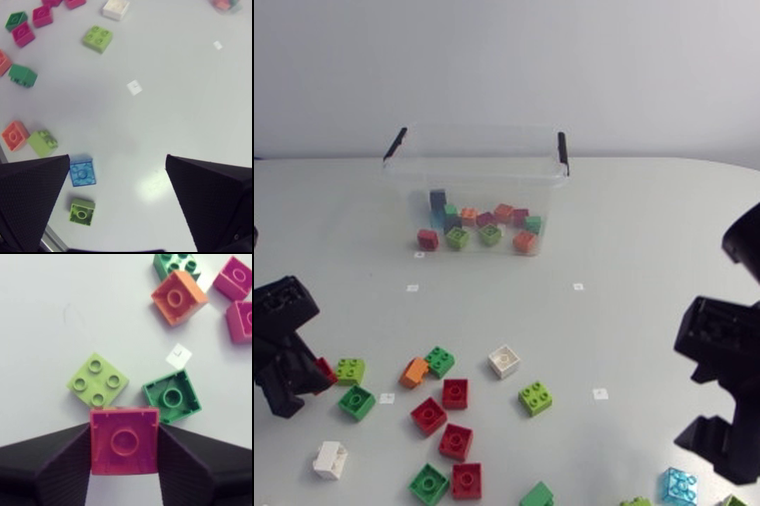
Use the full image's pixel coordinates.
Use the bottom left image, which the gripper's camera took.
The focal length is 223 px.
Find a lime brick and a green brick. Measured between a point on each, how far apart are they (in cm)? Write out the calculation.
Lime brick: at (97, 380), depth: about 15.0 cm
Green brick: at (174, 395), depth: about 15.3 cm
Offset in the image plane: about 5.4 cm
Depth offset = 15.3 - 15.0 = 0.3 cm
Distance = sqrt(offset in the image plane^2 + depth offset^2) = sqrt(5.4^2 + 0.3^2) = 5.4 cm
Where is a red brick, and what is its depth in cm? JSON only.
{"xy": [125, 441], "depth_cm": 10.0}
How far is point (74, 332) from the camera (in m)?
0.18
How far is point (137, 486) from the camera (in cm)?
15.4
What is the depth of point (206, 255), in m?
0.19
